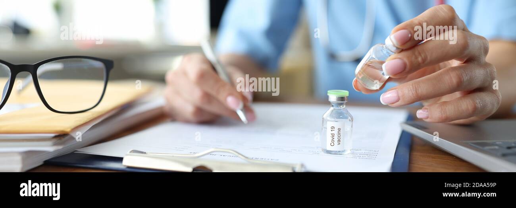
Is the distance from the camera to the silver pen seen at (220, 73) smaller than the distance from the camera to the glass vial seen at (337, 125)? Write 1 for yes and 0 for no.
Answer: 0
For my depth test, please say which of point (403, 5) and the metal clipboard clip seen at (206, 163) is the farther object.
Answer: Point (403, 5).
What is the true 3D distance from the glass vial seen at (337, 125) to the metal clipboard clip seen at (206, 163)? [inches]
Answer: ~4 inches.
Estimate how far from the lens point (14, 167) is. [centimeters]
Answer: ~27 centimeters.
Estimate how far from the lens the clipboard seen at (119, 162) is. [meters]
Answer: ~0.29 meters.
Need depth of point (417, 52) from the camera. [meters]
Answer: ~0.29 meters.
